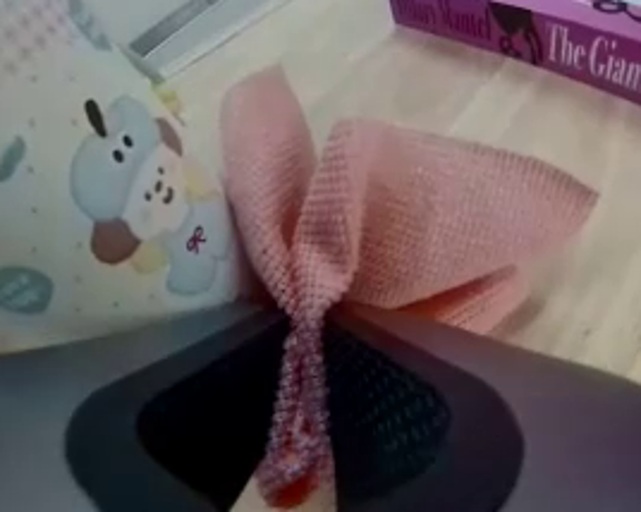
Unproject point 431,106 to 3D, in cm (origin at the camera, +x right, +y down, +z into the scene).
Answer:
(5.4, -6.8, 15.7)

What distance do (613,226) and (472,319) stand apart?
0.06 metres

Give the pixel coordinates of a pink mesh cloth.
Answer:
(374, 199)

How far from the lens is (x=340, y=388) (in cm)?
10.9

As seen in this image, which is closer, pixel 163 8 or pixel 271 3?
pixel 271 3

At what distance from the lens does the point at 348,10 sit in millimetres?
225

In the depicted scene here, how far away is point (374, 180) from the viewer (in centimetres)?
10.7

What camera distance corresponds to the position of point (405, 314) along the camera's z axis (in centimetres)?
10.4

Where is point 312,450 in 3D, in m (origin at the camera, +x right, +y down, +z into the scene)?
(-0.002, 0.063, 0.118)

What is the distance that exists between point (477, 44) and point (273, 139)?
13.4 cm

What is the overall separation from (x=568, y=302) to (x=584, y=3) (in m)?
0.13

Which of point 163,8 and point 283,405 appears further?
point 163,8

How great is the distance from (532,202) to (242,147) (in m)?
0.10

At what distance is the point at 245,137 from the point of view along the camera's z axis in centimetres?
11.2

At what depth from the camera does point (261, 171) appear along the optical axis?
0.367 ft

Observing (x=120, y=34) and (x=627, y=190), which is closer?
(x=627, y=190)

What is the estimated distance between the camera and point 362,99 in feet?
0.57

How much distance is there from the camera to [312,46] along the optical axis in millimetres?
215
